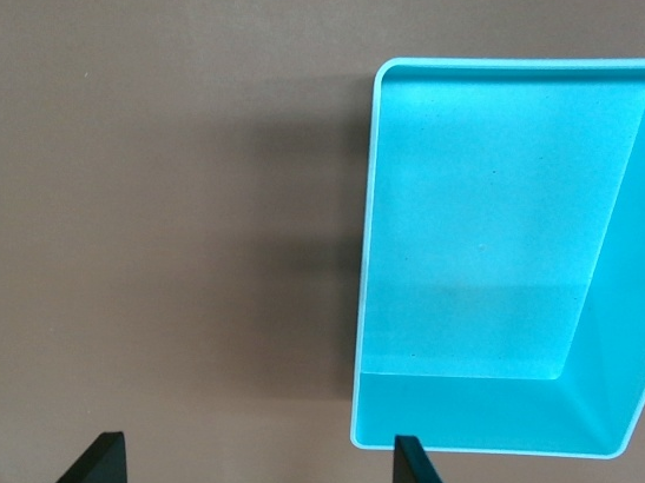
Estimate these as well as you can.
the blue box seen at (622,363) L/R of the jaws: Right.
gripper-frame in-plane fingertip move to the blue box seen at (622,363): Right by 0.300m, down by 0.039m.
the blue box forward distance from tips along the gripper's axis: 0.226m.
